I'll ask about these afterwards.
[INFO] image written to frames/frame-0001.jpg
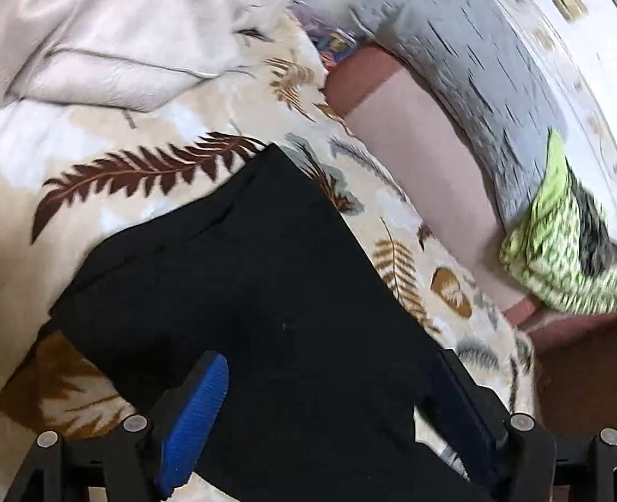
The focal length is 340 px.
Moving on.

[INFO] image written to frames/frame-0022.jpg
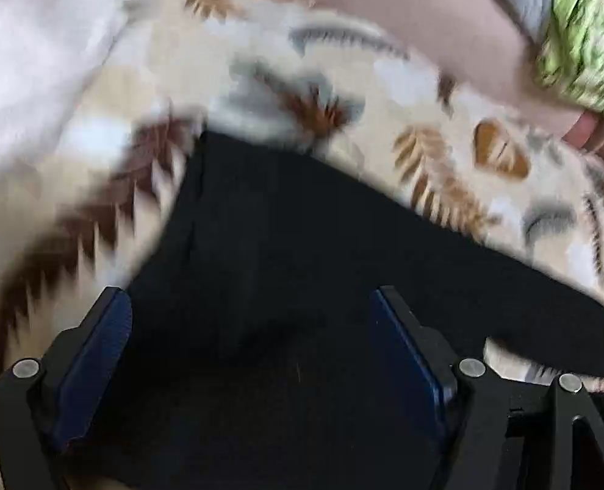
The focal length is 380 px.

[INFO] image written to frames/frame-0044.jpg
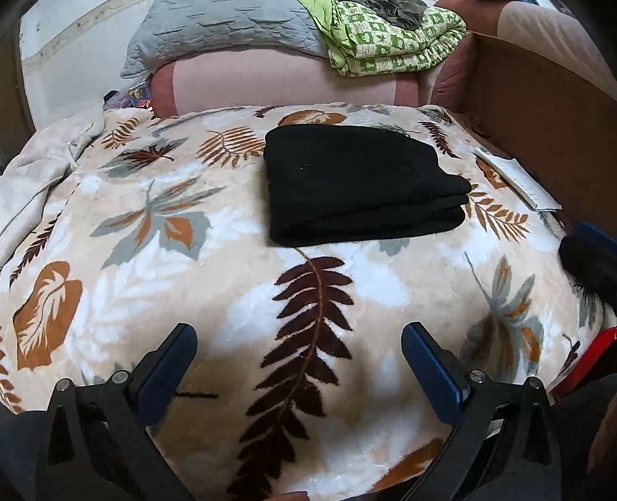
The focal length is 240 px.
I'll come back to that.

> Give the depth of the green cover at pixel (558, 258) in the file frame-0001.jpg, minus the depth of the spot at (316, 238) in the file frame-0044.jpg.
36.9 cm.
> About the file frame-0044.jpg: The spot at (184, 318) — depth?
Approx. 15.0 cm.
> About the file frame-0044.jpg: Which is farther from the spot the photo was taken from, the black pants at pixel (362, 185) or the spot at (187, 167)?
The spot at (187, 167).
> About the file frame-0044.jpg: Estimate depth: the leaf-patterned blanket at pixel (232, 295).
Approx. 16.7 cm.
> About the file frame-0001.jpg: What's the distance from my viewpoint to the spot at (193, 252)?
Approx. 20.2 cm.
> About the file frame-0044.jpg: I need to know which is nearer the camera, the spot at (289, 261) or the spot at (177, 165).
The spot at (289, 261).
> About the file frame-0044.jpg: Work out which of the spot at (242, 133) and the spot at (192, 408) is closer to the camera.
The spot at (192, 408).
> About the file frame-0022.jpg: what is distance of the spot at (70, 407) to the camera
Approx. 6.5 cm.
